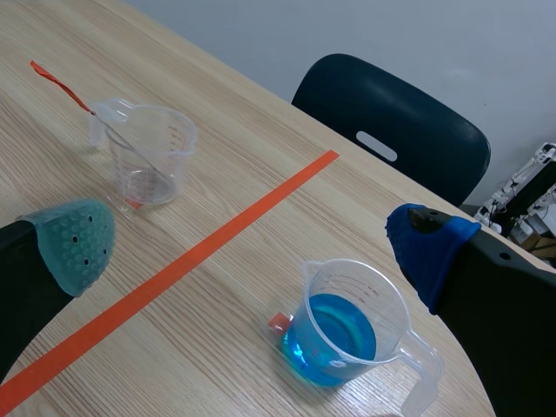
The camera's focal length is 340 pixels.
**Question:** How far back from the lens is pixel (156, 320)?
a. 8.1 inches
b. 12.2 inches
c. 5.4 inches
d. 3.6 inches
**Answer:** b

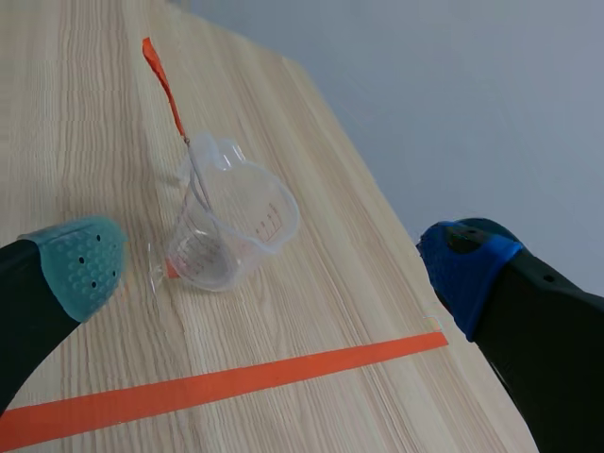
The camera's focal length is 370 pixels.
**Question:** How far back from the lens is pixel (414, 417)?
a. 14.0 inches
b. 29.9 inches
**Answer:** a

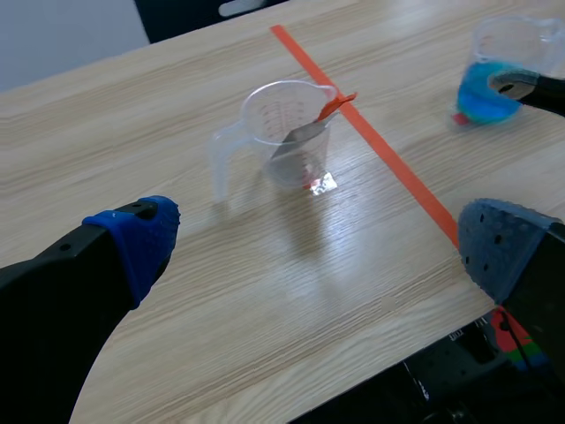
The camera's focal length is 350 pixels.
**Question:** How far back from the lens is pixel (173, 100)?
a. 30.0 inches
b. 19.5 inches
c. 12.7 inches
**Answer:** b

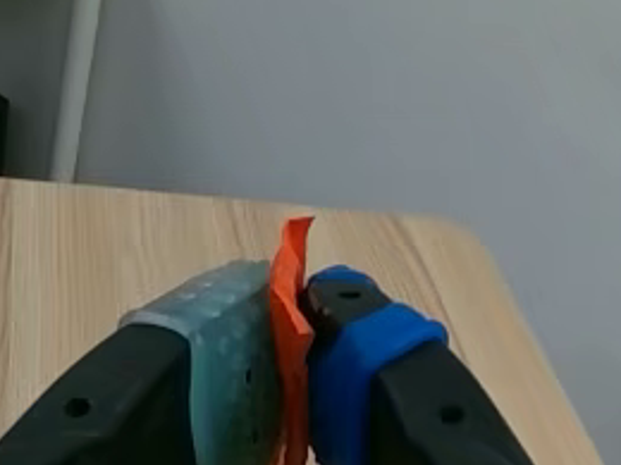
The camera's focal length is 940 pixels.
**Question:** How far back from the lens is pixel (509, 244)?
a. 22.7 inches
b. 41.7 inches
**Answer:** b

